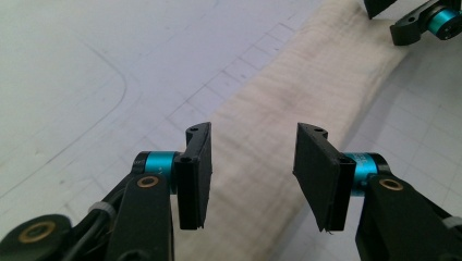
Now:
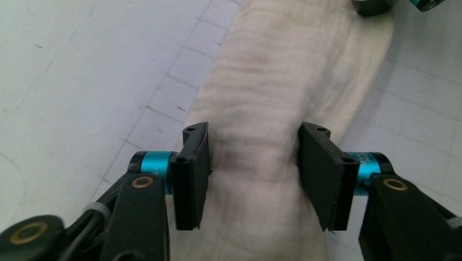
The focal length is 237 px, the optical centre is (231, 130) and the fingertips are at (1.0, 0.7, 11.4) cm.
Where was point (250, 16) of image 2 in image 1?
[307, 33]
